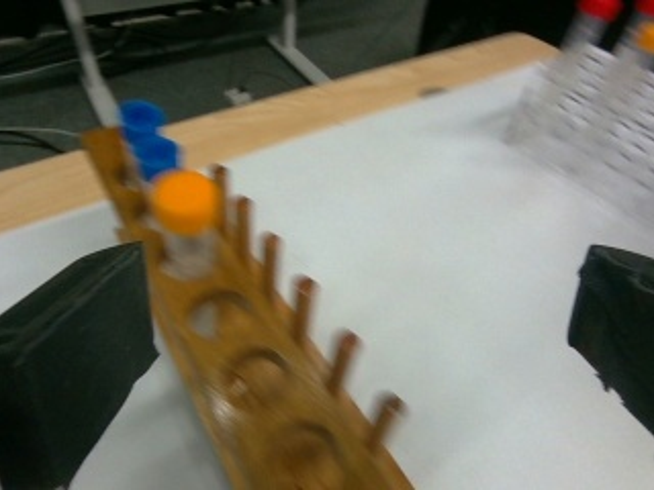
- Q: distance between point (311,131) and the orange-capped tube at (187,219)? [centimeters]
- 30.6 centimetres
- Is the distance from the camera to point (311,131) greater than the distance to the orange-capped tube at (187,219)? Write 1 for yes and 0 for no.
- 1
- what is distance of point (528,54) to the camera
[centimeters]
- 59.4 centimetres
- How far from the camera would you say point (266,23) is? [centimeters]
- 199.7 centimetres
- For this image, determine the depth of point (78,231). [centimeters]
- 29.5 centimetres
- how far point (29,258) from point (618,90)
[centimeters]
- 42.7 centimetres
- Tell me how far it is between point (219,339) and point (528,54). [centimeters]
- 60.0 centimetres
- Give the depth of point (29,258) relative to the camera. [centimeters]
- 27.7 centimetres
